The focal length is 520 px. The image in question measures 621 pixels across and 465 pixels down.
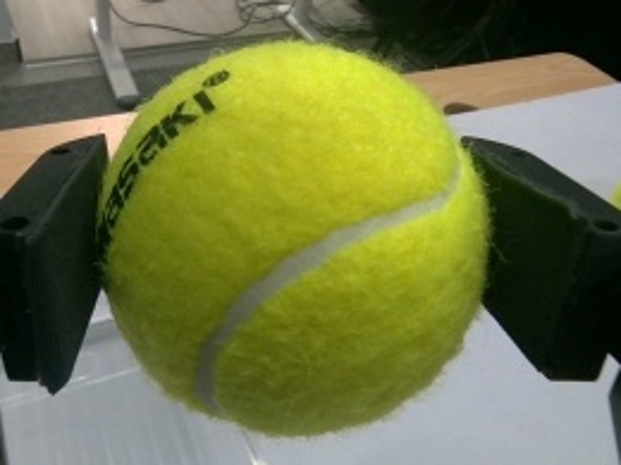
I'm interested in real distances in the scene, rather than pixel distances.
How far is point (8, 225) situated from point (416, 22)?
6.513ft

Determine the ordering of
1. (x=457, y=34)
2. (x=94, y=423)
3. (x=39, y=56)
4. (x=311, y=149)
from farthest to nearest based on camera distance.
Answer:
(x=457, y=34) > (x=39, y=56) > (x=94, y=423) > (x=311, y=149)

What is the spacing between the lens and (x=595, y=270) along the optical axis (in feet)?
0.27

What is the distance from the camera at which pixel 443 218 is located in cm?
8.1

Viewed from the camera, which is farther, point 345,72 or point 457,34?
point 457,34

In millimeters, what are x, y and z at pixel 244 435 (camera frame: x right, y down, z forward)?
(-31, 94, 239)

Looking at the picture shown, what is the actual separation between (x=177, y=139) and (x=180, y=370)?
38 mm

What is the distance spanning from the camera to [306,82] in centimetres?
8.0

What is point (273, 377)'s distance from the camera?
80 mm

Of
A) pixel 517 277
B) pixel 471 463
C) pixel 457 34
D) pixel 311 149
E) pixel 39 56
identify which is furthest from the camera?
pixel 457 34

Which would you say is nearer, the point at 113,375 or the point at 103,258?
the point at 103,258

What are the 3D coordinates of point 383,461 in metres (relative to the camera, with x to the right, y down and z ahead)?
(0.033, 0.106, 0.249)

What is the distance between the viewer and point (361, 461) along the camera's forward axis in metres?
0.25

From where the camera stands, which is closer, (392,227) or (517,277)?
(392,227)

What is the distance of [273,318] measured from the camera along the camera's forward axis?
7.5 cm

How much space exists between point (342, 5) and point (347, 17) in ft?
0.33

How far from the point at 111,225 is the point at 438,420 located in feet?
0.76

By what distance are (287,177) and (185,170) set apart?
0.053 feet

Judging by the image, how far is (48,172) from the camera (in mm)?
87

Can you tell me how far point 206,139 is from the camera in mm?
77

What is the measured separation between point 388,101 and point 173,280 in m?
0.04

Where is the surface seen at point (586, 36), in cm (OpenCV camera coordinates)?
(70.1, -50.4, 140.1)

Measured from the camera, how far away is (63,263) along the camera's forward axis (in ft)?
0.26
